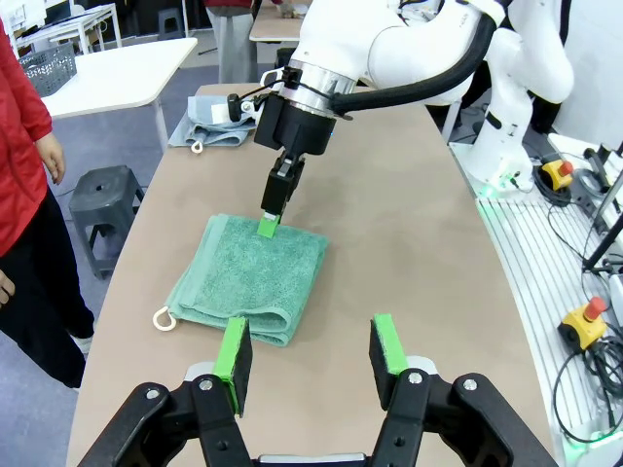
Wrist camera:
**Question:** How much greater is the camera distance to the point at (87, 128) than to the point at (271, 269), in millimetres? Return JSON.
**Answer:** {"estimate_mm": 1890}

**Question:** please estimate depth for the point at (194, 174)
I need it in millimetres. Return JSON.
**Answer:** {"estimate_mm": 621}

**Question:** Compute the depth of the point at (331, 186) in camera coordinates. I need it in millimetres. Return JSON.
**Answer:** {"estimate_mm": 614}

**Question:** Does the point at (33, 213) lie beyond 300 millimeters of the camera? Return JSON.
**Answer:** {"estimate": true}

**Question:** depth of the point at (173, 181)
I need it in millimetres. Return JSON.
**Answer:** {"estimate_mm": 608}

